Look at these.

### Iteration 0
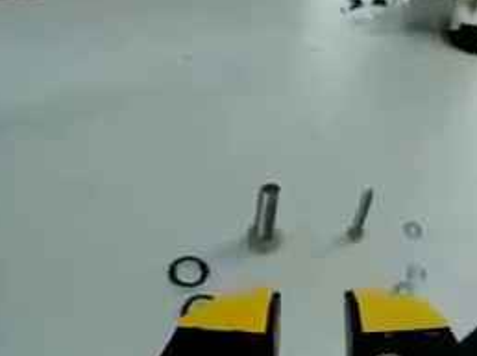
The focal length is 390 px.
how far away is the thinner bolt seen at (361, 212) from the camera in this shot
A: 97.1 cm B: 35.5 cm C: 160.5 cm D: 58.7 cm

B

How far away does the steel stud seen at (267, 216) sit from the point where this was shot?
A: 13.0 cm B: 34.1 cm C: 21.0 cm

B


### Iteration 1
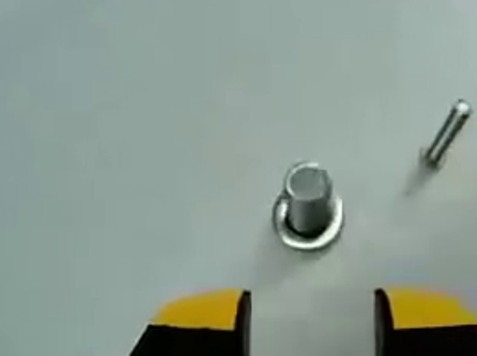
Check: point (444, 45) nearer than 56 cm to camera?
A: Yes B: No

A

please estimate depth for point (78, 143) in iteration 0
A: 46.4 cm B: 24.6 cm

A

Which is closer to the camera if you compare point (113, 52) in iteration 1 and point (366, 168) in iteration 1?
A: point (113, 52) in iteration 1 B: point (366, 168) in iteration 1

B


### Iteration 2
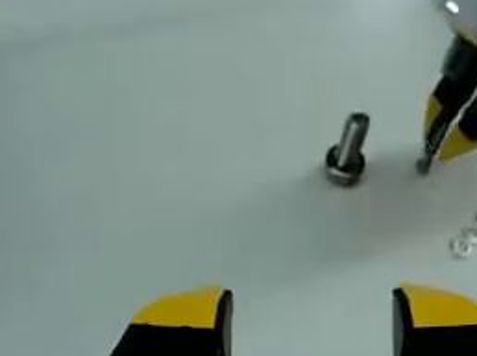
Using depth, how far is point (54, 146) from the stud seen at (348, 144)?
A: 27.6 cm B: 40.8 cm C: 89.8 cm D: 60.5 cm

A

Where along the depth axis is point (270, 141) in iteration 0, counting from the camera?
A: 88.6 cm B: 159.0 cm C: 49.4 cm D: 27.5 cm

C

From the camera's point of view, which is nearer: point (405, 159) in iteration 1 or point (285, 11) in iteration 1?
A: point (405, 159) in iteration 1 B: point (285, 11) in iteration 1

A

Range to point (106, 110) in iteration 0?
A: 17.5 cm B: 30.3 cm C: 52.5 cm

C

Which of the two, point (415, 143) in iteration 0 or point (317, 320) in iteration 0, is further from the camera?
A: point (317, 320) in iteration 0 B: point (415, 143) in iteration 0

B

